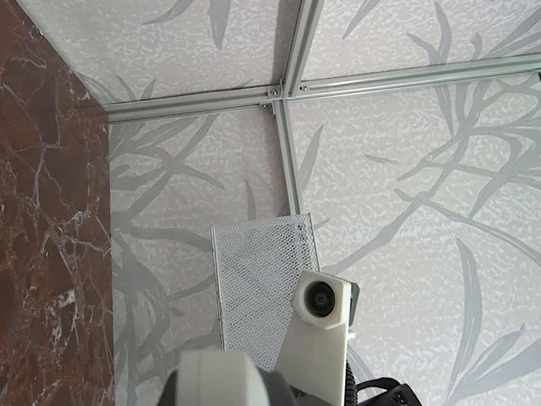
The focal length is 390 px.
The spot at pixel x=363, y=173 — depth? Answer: 83.2 cm
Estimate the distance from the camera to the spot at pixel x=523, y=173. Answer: 85.6 cm
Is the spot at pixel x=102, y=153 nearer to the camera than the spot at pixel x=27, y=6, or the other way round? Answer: The spot at pixel x=27, y=6
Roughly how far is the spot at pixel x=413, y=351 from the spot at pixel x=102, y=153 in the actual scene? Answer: 67.9 cm
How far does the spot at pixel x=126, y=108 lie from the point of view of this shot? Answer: 78.3 cm
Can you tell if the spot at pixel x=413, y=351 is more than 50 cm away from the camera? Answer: Yes
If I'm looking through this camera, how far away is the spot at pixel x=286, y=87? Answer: 78.0 cm
